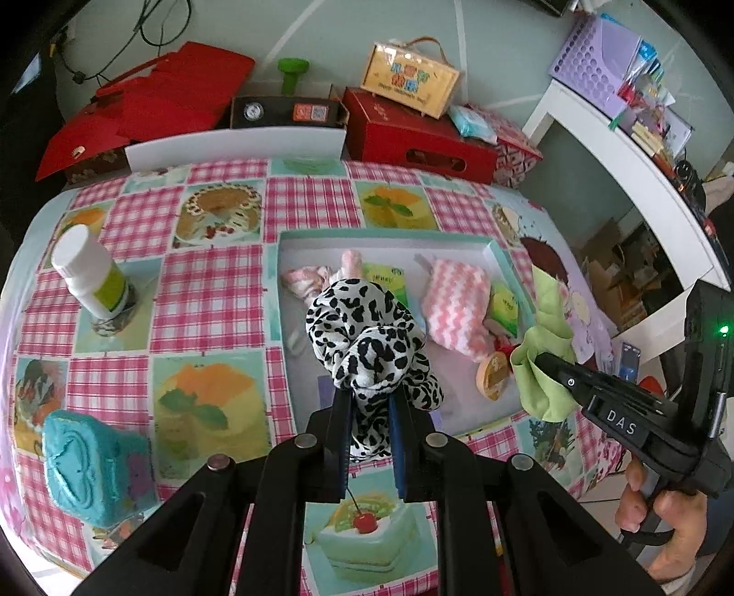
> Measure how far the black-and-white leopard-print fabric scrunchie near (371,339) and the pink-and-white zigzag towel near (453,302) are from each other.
about 0.188m
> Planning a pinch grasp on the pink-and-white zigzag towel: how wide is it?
about 0.067m
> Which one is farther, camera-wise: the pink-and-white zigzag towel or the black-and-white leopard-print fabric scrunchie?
the pink-and-white zigzag towel
